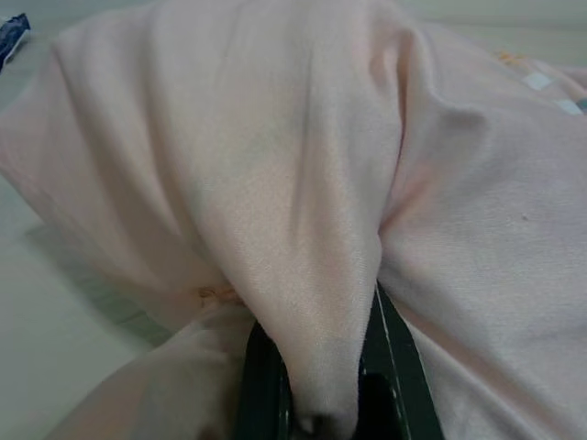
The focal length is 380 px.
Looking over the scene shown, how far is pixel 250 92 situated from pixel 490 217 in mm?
68

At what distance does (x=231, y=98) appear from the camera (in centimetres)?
10.0

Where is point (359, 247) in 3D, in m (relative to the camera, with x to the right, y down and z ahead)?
(0.012, 0.005, 0.071)

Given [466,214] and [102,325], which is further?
[102,325]

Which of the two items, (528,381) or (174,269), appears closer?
(528,381)

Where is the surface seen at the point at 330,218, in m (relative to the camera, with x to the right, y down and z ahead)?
(0.006, 0.000, 0.072)

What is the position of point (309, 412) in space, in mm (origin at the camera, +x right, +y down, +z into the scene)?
(2, 32, 62)

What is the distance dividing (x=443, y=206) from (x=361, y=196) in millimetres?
24

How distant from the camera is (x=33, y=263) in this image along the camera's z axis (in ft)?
0.938

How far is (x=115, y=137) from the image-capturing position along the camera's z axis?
0.371 ft

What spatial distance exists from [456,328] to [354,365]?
0.097 ft

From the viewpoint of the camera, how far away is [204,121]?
0.318ft

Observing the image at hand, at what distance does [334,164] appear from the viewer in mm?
79

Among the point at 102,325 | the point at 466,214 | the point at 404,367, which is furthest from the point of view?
the point at 102,325

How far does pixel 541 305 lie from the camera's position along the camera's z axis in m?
0.081

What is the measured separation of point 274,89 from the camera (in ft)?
0.320

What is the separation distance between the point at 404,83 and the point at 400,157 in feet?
0.074

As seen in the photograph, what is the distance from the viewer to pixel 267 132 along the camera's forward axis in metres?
0.090

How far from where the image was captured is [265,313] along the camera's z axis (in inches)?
2.63

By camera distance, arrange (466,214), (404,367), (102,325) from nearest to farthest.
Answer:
(404,367), (466,214), (102,325)

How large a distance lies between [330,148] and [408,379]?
0.048 meters

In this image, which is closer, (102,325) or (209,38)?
(209,38)

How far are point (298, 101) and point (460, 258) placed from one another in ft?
0.177
